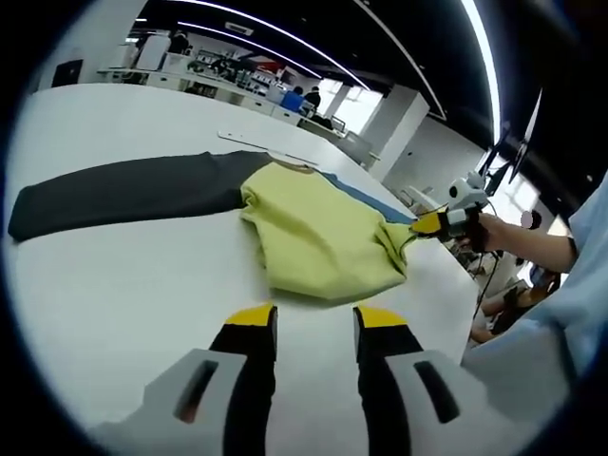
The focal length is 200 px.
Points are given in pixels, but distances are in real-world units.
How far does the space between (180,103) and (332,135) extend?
2.583 meters

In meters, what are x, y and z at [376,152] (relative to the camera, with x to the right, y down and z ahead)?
(1.378, -1.543, 4.064)

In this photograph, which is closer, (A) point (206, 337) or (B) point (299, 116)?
(A) point (206, 337)

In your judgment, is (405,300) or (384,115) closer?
(405,300)

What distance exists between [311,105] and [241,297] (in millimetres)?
3022

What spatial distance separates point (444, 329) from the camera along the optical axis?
0.730 ft

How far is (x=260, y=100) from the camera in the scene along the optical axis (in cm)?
192.0

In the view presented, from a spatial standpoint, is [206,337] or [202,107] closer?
[206,337]

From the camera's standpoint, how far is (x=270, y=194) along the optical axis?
0.248 m

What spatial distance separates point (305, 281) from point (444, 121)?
5.702 m

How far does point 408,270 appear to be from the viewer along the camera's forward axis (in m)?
0.315

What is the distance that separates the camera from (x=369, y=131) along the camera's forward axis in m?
4.217

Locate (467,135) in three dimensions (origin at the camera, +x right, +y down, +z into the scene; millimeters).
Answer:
(3781, -2146, 3477)

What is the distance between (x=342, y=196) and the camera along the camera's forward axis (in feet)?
1.394

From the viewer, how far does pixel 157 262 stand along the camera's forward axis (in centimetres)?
11.4

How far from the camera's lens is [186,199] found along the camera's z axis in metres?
0.179

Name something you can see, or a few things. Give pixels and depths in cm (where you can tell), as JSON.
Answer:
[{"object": "white worktop", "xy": [123, 285]}, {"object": "yellow garment", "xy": [318, 237], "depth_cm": 20.6}]

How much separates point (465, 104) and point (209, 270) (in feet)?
15.168
